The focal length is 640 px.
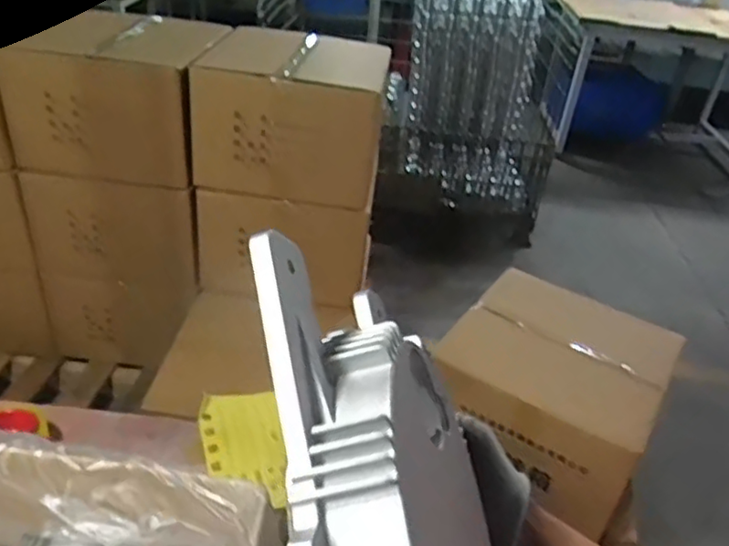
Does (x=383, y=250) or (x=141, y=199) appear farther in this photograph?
(x=383, y=250)

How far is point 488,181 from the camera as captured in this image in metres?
2.691

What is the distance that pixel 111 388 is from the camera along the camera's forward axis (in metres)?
1.782

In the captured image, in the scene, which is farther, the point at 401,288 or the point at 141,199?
the point at 401,288

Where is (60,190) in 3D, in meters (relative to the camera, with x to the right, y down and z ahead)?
(-0.728, -0.198, 1.532)

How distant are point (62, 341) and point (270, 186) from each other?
802mm

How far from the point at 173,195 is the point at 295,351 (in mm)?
1343

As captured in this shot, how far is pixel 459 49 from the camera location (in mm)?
2718

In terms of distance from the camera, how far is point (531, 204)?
2.622m

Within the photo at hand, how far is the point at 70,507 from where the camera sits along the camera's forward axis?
49.4 centimetres

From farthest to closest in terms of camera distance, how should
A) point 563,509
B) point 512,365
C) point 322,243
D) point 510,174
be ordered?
point 510,174
point 322,243
point 512,365
point 563,509

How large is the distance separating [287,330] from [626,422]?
1.213 meters

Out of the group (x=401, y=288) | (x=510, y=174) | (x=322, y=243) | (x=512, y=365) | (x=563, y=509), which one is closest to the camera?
(x=563, y=509)

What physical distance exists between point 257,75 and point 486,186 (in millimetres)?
1546

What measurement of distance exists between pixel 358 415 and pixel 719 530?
162.8 cm

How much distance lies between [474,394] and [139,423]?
2.015ft

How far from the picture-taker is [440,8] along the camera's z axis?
263.0 centimetres

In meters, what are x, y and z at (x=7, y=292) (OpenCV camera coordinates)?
(-0.949, 0.052, 1.702)

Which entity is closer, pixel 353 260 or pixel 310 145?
pixel 310 145

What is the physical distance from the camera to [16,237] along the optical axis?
161.2 cm

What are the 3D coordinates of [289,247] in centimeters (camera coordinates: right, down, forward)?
(-3.5, -1.2, 29.3)

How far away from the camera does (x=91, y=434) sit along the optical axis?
869mm

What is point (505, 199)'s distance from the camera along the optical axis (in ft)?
8.792
